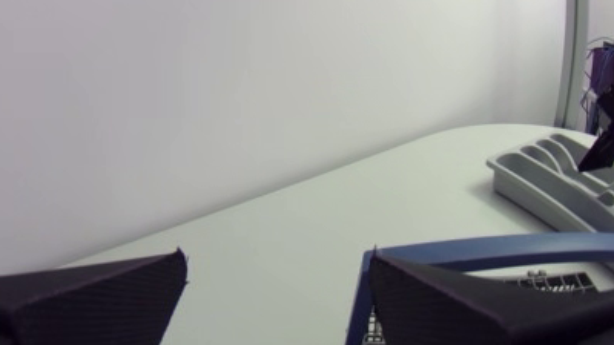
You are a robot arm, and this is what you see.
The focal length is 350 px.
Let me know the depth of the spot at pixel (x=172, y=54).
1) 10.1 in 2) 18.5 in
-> 2)
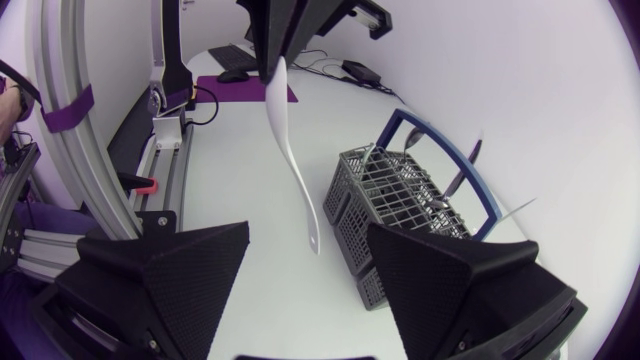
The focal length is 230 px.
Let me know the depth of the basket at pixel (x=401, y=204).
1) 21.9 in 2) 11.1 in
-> 2)
